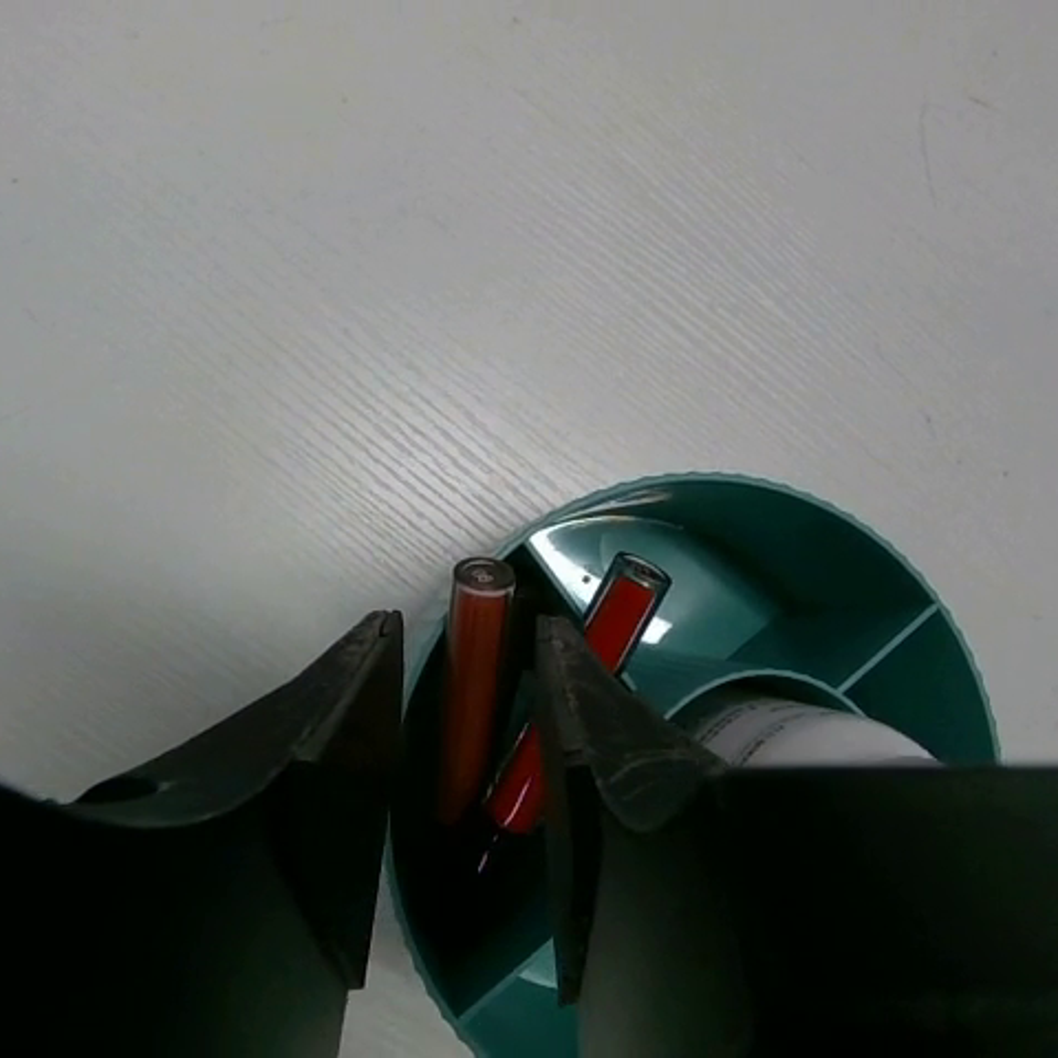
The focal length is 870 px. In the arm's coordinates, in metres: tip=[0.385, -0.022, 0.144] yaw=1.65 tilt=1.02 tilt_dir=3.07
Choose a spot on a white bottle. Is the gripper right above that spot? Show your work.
White bottle: pixel (812, 735)
Spot straight below the gripper: (438, 636)
Offset right in the picture ≈ 0.060 m
Offset up in the picture ≈ -0.018 m
Picture right, in the arm's axes = (cos(yaw), sin(yaw)) = (cos(1.65), sin(1.65)) = (-0.079, 0.997)
Picture up, in the arm's axes = (-sin(yaw), cos(yaw)) = (-0.997, -0.079)
Move = offset right · picture right + offset up · picture up = 0.060 · (-0.079, 0.997) + (-0.018) · (-0.997, -0.079) = (0.013, 0.061) m
Target = tip + move = (0.385, -0.022) + (0.013, 0.061) = (0.398, 0.039) m
Distance to move = √(0.013² + 0.061²) = 0.062 m
Lined up (within 0.02 m)? 0.062 ≥ 0.02, so no
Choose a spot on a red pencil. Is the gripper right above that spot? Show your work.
Red pencil: pixel (472, 688)
Spot straight below the gripper: (438, 636)
Offset right in the picture ≈ 0.008 m
Offset up in the picture ≈ -0.011 m
Picture right, in the arm's axes = (cos(yaw), sin(yaw)) = (cos(1.65), sin(1.65)) = (-0.079, 0.997)
Picture up, in the arm's axes = (-sin(yaw), cos(yaw)) = (-0.997, -0.079)
Move = offset right · picture right + offset up · picture up = 0.008 · (-0.079, 0.997) + (-0.011) · (-0.997, -0.079) = (0.010, 0.009) m
Target = tip + move = (0.385, -0.022) + (0.010, 0.009) = (0.395, -0.013) m
Distance to move = √(0.010² + 0.009²) = 0.013 m
Lined up (within 0.02 m)? 0.013 < 0.02, so yes
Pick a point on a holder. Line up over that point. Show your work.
Holder: pixel (845, 578)
Spot straight below the gripper: (438, 636)
Offset right in the picture ≈ 0.111 m
Offset up in the picture ≈ 0.015 m
Picture right, in the arm's axes = (cos(yaw), sin(yaw)) = (cos(1.65), sin(1.65)) = (-0.079, 0.997)
Picture up, in the arm's axes = (-sin(yaw), cos(yaw)) = (-0.997, -0.079)
Move = offset right · picture right + offset up · picture up = 0.111 · (-0.079, 0.997) + 0.015 · (-0.997, -0.079) = (-0.024, 0.109) m
Target = tip + move = (0.385, -0.022) + (-0.024, 0.109) = (0.361, 0.087) m
Distance to move = √((-0.024)² + 0.109²) = 0.112 m
Lined up before moving (within 0.02 m)? 0.112 ≥ 0.02, so no
